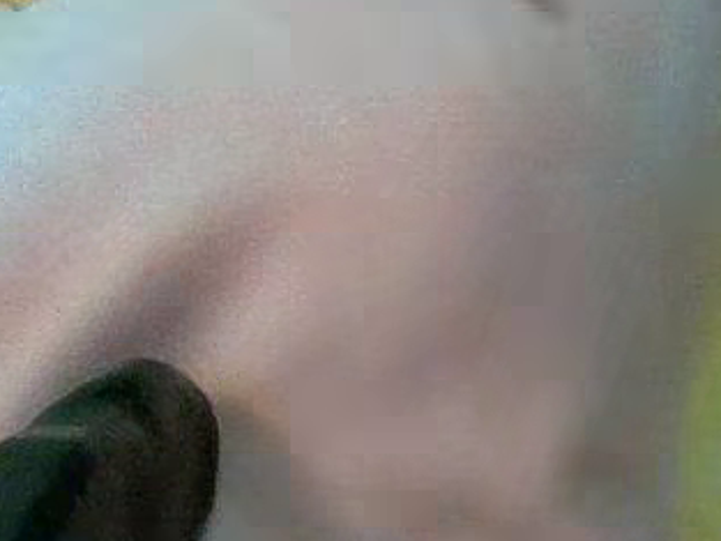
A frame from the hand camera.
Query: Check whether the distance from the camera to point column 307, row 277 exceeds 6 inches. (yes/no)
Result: No.
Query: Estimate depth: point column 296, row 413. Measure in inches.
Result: 4
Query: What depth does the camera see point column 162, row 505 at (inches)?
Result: 4
